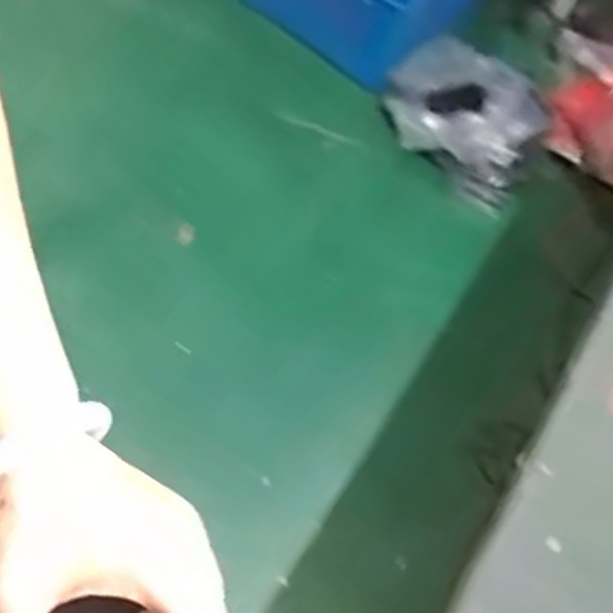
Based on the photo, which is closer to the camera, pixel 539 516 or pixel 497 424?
pixel 539 516

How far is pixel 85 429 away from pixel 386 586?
1.00m

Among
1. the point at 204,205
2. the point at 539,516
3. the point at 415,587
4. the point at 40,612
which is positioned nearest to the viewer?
the point at 40,612

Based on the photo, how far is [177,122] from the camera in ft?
5.64

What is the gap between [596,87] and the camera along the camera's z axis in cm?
174.7

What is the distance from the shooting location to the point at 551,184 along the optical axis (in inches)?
70.04

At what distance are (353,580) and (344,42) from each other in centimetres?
98.2

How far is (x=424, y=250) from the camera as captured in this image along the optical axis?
1.69 metres

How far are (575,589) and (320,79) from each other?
4.400 feet

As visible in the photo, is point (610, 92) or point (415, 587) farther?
point (610, 92)

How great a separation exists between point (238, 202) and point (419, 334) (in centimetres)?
37.9

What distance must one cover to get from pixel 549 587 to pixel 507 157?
47.30 inches

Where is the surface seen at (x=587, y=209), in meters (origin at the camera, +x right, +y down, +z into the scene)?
(0.476, -0.165, 1.745)

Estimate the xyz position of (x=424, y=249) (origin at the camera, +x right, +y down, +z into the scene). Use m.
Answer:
(0.196, -0.096, 1.690)

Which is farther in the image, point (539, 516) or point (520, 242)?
point (520, 242)

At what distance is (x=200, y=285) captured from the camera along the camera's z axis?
1.60 metres

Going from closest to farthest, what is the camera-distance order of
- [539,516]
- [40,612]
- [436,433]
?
[40,612]
[539,516]
[436,433]

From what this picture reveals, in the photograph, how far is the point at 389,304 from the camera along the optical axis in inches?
64.26

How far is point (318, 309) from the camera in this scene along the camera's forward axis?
161.4 cm

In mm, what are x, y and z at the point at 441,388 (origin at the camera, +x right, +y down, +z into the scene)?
(207, 127, 1544)

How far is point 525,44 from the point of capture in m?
2.18

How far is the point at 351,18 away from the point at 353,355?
628 millimetres

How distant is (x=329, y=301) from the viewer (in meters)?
1.63
